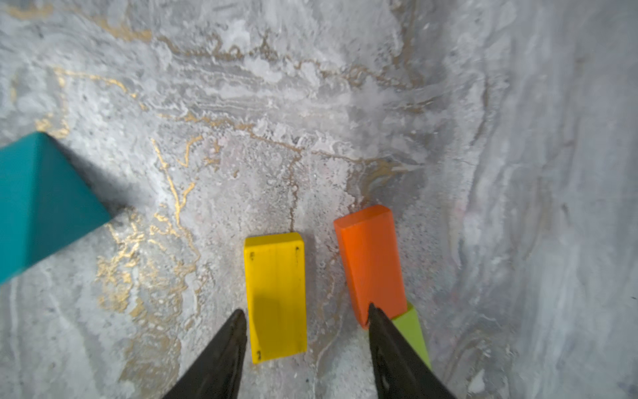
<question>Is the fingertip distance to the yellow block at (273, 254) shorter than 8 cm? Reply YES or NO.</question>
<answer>YES</answer>
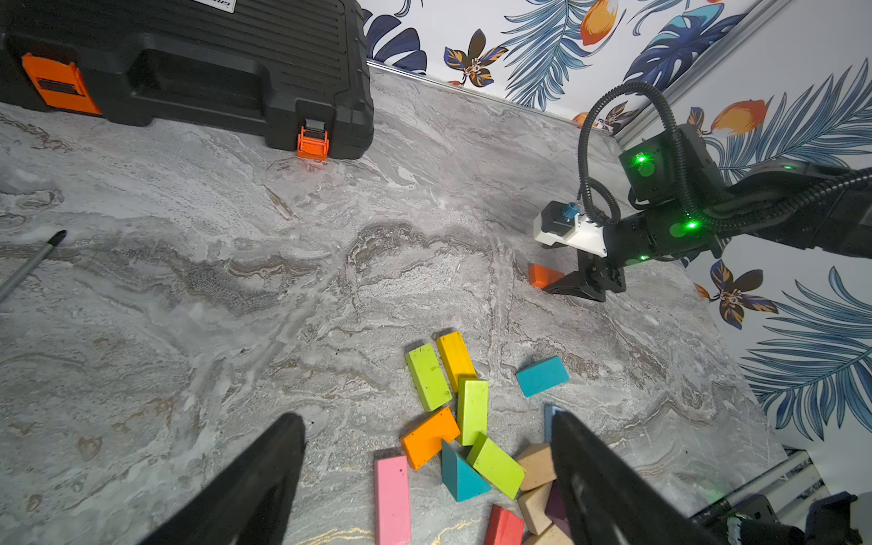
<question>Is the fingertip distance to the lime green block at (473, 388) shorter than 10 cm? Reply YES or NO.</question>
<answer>NO</answer>
